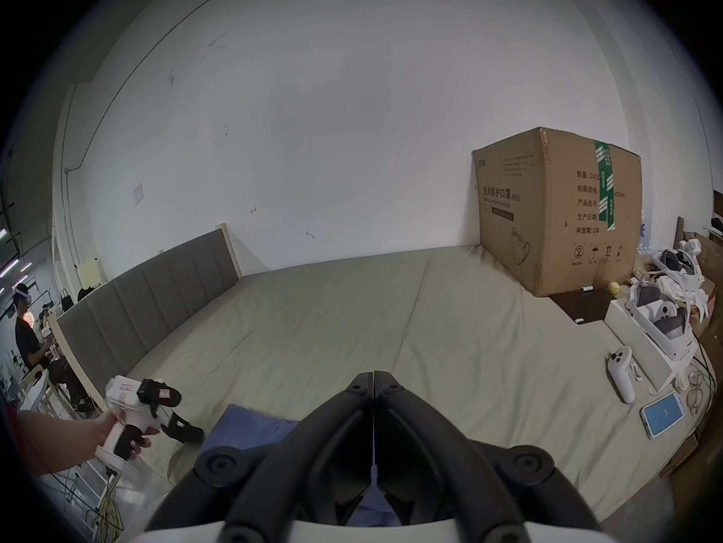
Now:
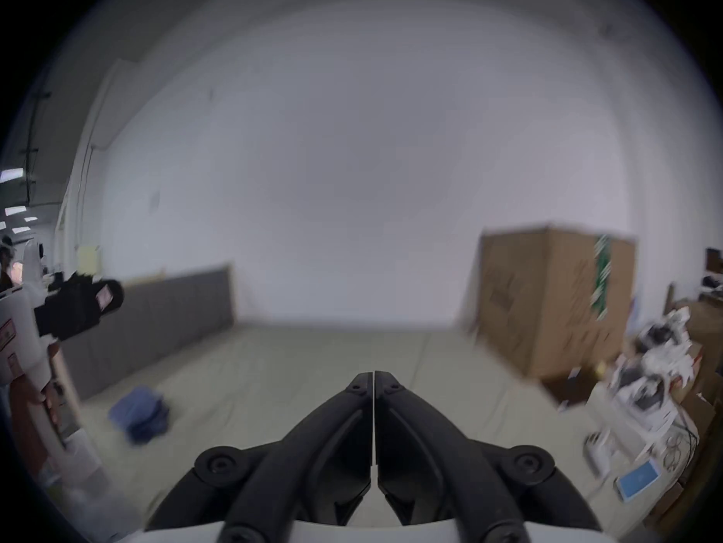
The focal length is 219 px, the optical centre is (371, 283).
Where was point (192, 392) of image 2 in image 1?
[201, 355]
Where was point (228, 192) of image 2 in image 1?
[207, 158]
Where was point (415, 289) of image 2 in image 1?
[412, 215]
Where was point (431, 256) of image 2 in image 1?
[424, 178]
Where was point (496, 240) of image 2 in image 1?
[488, 153]
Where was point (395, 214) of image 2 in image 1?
[379, 141]
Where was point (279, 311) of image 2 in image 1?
[279, 261]
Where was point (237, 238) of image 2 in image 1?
[224, 200]
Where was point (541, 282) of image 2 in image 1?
[540, 188]
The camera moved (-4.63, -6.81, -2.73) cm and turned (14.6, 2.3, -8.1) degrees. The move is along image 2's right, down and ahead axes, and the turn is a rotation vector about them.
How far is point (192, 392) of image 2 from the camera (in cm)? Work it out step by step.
Match in image 1: (201, 355)
Lens distortion: too large to triangulate
Depth by eye ≈ 52.2 cm
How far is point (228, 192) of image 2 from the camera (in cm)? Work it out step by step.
Match in image 1: (207, 158)
Lens distortion: too large to triangulate
Depth by eye ≈ 119.7 cm
